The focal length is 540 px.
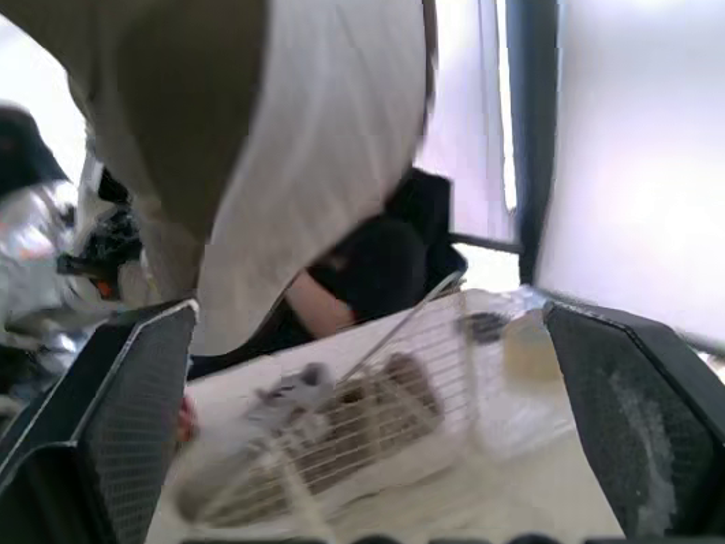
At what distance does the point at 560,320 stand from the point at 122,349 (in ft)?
0.246

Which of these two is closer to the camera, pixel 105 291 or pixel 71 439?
pixel 71 439

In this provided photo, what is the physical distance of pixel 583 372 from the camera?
91 millimetres

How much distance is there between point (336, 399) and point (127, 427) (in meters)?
0.463

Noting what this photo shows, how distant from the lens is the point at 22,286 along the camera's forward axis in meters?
0.403

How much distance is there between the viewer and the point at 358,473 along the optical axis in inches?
18.97

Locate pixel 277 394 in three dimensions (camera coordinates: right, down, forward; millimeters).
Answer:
(-95, 136, 592)

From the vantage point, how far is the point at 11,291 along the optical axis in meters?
0.404

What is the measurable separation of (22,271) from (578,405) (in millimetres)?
441

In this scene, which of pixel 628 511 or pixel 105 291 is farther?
pixel 105 291

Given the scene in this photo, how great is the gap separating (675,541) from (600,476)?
0.036m

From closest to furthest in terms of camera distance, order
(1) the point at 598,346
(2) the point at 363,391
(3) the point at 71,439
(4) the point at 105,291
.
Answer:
(3) the point at 71,439, (1) the point at 598,346, (4) the point at 105,291, (2) the point at 363,391

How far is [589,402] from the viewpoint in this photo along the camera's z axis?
90mm

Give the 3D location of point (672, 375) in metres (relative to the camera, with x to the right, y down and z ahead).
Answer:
(0.040, 0.013, 0.070)

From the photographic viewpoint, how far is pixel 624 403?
0.260ft

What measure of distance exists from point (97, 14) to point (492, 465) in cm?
48.2

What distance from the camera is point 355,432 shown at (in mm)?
492

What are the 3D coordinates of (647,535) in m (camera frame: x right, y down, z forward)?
(0.039, 0.036, 0.073)

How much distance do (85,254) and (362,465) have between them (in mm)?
297

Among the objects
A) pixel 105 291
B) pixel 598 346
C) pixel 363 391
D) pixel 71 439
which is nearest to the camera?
pixel 71 439

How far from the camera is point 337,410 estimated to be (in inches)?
19.98

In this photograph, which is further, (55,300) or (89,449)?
(55,300)

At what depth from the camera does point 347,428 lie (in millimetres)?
493
